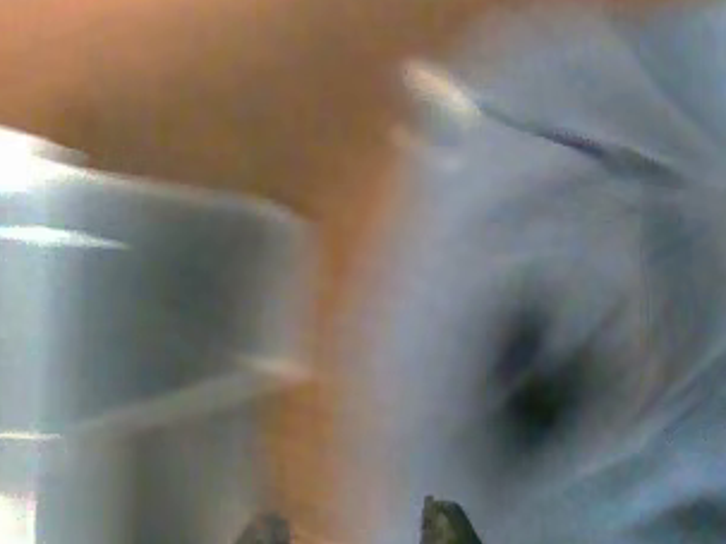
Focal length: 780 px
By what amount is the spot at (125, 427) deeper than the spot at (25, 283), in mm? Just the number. 38
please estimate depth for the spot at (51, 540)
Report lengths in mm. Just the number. 239
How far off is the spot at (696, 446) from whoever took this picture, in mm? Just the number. 231
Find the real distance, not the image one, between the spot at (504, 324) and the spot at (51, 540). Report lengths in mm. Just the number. 164
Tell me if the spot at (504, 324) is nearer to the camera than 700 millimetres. yes
